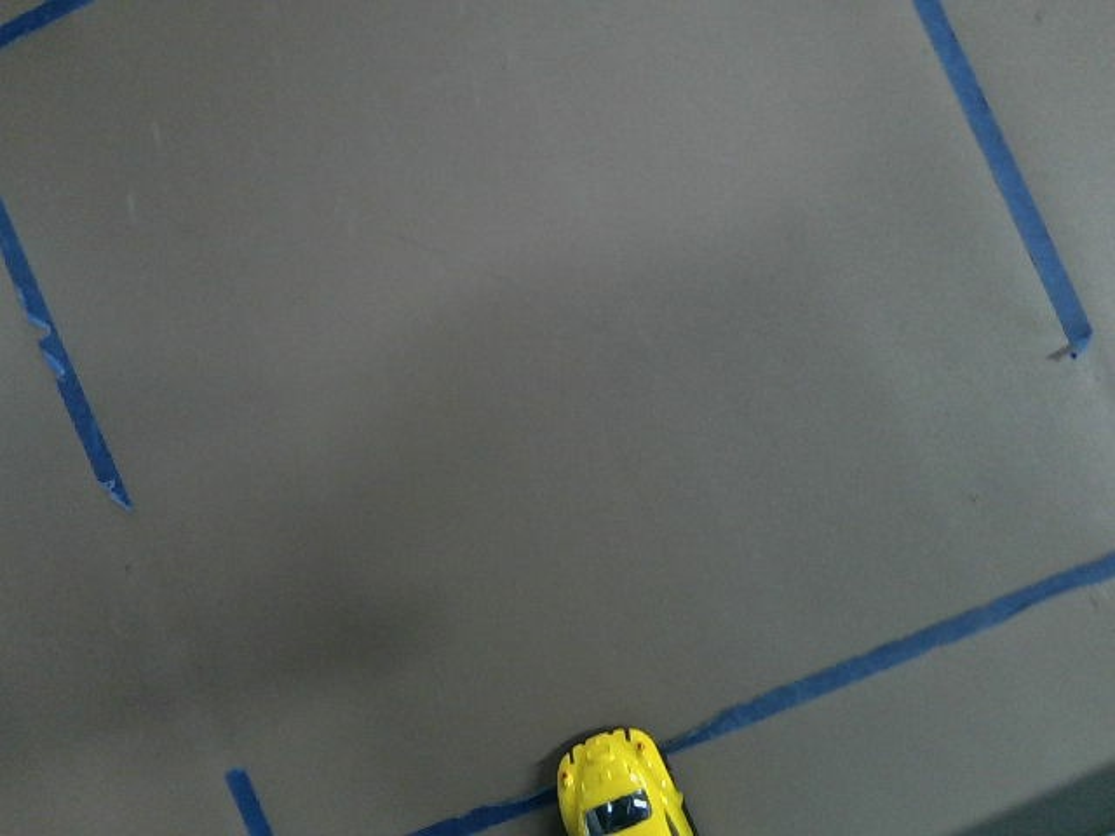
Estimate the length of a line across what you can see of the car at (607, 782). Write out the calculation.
Real span ≈ 4.5 cm
Opposite edges: (558, 782), (673, 782)
Span in pixels = 673 − 558 = 115 px
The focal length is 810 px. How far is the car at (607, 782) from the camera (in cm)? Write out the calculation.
Depth = focal length × real span / span in pixels = 810 × 4.5 / 115 = 31.7 cm
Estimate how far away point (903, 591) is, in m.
0.33
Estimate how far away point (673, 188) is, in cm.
33.2
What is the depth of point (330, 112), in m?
0.34
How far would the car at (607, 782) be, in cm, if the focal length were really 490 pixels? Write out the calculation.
Depth = focal length × real span / span in pixels = 490 × 4.5 / 115 = 19.2 cm
